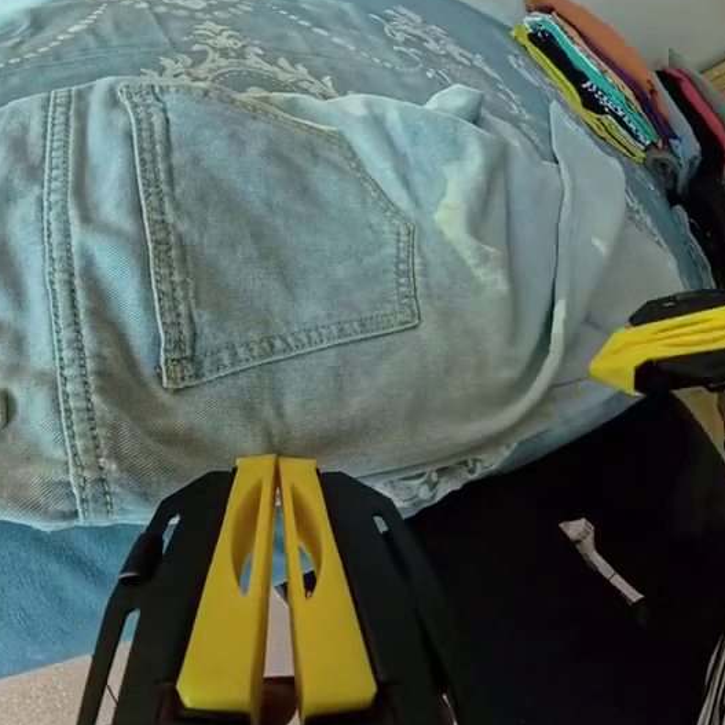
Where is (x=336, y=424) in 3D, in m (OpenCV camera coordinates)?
(-0.016, 0.038, 0.242)

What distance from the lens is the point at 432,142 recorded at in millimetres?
337

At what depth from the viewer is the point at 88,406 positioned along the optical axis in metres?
0.16

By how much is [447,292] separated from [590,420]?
23.8cm

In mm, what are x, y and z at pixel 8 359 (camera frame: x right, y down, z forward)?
(-180, -15, 149)

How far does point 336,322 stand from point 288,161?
0.13 m

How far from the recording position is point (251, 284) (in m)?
0.24

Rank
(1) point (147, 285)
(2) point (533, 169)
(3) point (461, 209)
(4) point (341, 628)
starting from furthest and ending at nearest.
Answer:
(2) point (533, 169)
(3) point (461, 209)
(1) point (147, 285)
(4) point (341, 628)

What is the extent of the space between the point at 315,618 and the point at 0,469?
6.96 inches

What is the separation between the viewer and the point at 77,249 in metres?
0.18

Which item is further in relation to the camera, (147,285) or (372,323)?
(372,323)

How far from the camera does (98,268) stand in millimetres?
182

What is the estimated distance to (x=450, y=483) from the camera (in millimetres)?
280

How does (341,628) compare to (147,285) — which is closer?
(341,628)

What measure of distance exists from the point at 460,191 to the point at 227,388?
10.58 inches

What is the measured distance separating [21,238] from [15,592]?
8.06 inches

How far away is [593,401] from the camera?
40.6cm

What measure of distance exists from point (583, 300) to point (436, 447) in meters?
0.29

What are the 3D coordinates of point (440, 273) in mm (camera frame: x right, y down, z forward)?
(67, -76, 332)

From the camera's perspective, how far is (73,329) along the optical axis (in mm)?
169

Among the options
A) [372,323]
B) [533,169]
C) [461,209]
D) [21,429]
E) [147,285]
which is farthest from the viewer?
[533,169]

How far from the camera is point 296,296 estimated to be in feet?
0.84

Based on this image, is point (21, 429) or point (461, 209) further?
point (461, 209)
